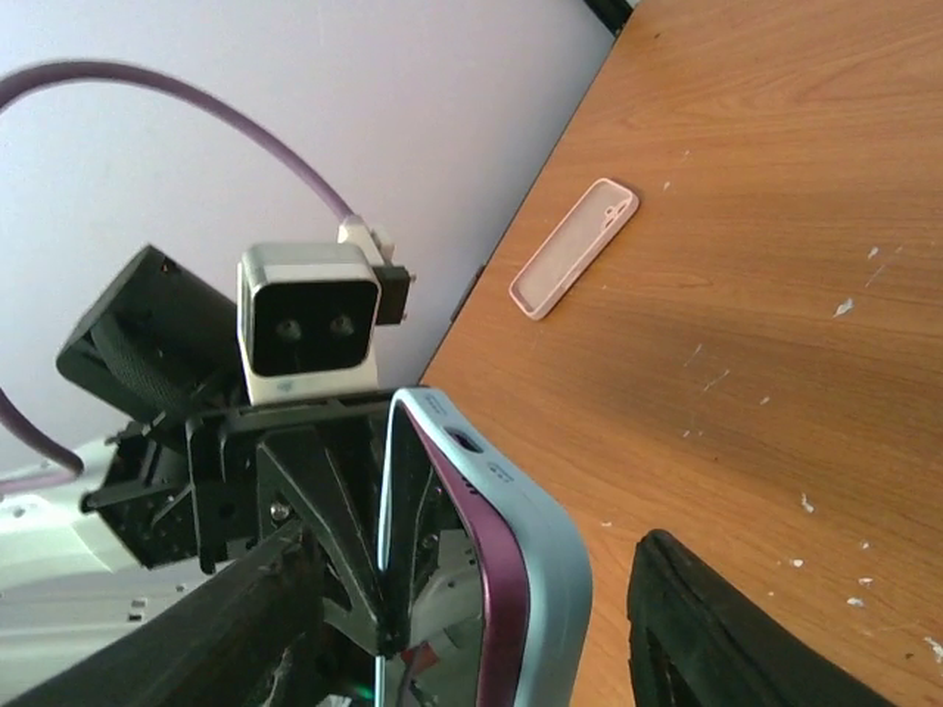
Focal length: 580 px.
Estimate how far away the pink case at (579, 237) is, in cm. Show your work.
Real size: about 15.2 cm
Edges: (520, 307), (622, 187)
Apparent size = sqrt((622 - 520)^2 + (307 - 187)^2) = 157 px
Distance from the camera = focal length * real size / apparent size = 580 * 15.2 / 157 = 56.2 cm
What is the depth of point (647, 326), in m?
0.456
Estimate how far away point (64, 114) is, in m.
0.547
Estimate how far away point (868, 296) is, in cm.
33.2
